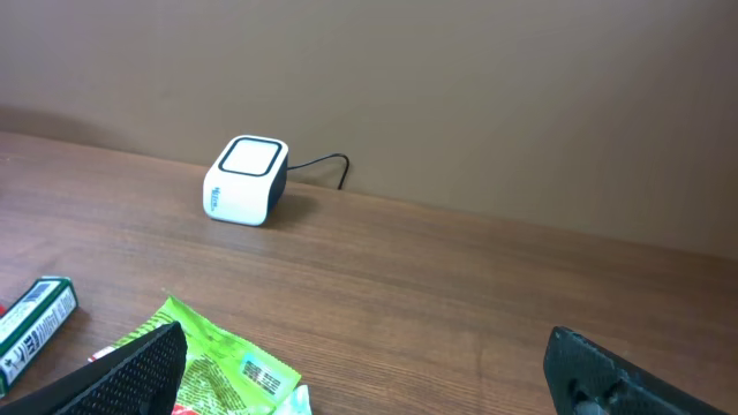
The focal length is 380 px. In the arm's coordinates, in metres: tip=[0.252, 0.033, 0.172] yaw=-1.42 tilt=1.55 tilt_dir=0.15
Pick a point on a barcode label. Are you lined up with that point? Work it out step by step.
Barcode label: pixel (255, 370)
Going straight down, the gripper lands: below the picture
Offset right in the picture ≈ -0.060 m
Offset up in the picture ≈ 0.118 m
Picture right, in the arm's axes = (cos(yaw), sin(yaw)) = (cos(-1.42), sin(-1.42)) = (0.150, -0.989)
Picture up, in the arm's axes = (-sin(yaw), cos(yaw)) = (0.989, 0.150)
Move = offset right × picture right + offset up × picture up = -0.060 × (0.150, -0.989) + 0.118 × (0.989, 0.150) = (0.108, 0.077) m
Goal = tip + move = (0.252, 0.033) + (0.108, 0.077) = (0.360, 0.110) m
Length of the move = √(0.108² + 0.077²) = 0.133 m
Lined up (within 0.02 m)? 0.133 ≥ 0.02, so no
